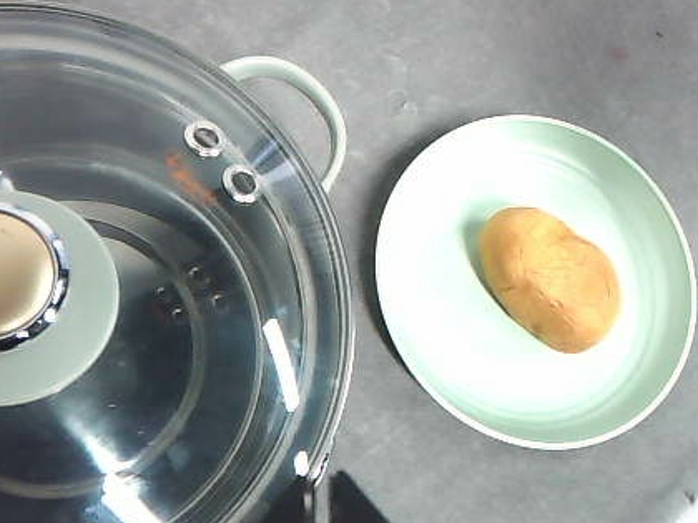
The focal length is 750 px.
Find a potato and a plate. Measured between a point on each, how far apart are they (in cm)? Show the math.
Potato: pixel (549, 276), depth ≈ 43.5 cm
Plate: pixel (530, 395), depth ≈ 45.9 cm
Difference in the image plane ≈ 7.2 cm
Depth difference = 45.9 − 43.5 = 2.4 cm
Distance = √(difference in the image plane² + depth difference²) = √(7.2² + 2.4²) = 7.6 cm
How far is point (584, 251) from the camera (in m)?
0.445
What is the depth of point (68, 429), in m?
0.375
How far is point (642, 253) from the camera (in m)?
0.492
